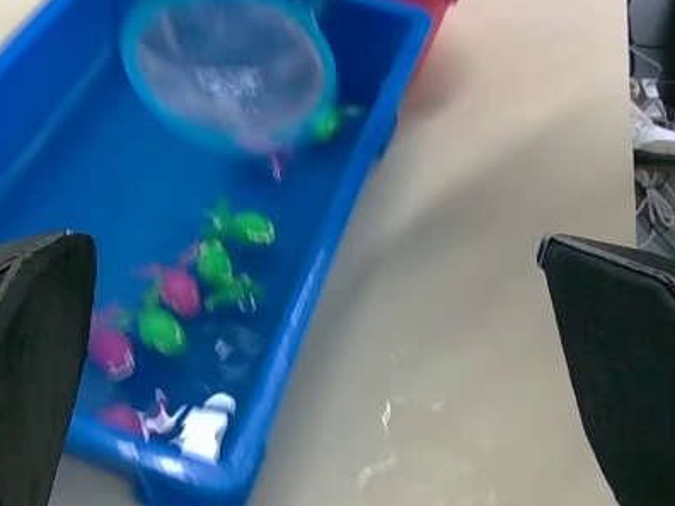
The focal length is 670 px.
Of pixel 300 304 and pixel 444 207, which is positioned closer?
pixel 300 304

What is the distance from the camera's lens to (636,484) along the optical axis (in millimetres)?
78

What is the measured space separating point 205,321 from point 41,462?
0.241 m

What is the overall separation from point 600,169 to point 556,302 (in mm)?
368

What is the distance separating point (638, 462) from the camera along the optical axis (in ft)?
0.256

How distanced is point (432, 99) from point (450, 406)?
0.216 metres

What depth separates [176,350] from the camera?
0.980 ft

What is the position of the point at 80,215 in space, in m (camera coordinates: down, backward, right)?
(-0.019, -0.332, -0.131)

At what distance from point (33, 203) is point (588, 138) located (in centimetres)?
34.4

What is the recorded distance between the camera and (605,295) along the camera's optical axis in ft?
0.282

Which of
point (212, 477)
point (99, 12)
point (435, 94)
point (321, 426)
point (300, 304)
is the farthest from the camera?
point (435, 94)

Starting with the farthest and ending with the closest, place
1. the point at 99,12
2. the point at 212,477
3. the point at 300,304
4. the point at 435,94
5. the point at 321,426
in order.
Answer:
1. the point at 435,94
2. the point at 99,12
3. the point at 321,426
4. the point at 300,304
5. the point at 212,477

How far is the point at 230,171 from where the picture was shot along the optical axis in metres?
0.365

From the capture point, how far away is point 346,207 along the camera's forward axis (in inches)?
10.82

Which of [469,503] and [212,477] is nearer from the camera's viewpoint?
[212,477]

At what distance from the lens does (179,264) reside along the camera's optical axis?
0.323 meters

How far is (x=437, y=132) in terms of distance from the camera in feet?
1.414

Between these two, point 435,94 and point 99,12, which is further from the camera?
point 435,94

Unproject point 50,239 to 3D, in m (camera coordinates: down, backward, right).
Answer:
(-0.002, -0.082, -0.036)

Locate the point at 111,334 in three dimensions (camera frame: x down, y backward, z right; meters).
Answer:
(0.037, -0.293, -0.102)

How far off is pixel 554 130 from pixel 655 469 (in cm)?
40.5

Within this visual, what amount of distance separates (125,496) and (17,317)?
0.747 ft

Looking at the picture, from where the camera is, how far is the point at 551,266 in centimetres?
10.1
